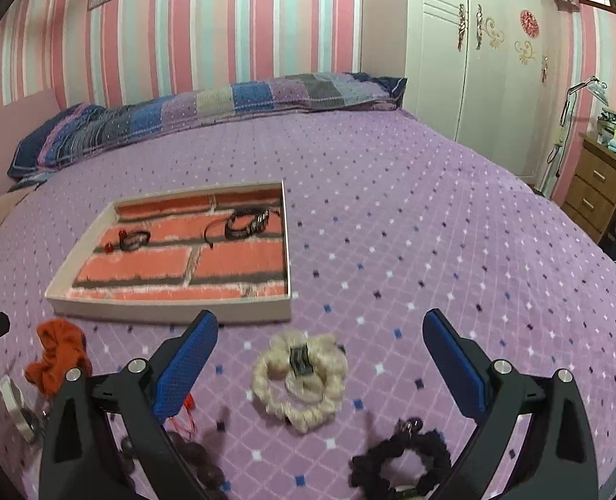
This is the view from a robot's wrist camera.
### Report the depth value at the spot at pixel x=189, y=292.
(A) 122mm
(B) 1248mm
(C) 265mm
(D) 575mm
C

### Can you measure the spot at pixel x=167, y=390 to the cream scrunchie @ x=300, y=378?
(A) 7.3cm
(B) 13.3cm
B

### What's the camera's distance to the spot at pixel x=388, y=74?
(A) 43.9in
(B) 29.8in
A

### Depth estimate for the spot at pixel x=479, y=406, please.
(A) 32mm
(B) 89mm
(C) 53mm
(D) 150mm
C

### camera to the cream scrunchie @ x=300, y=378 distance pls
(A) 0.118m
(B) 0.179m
B

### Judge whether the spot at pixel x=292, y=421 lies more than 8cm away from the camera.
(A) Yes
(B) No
A

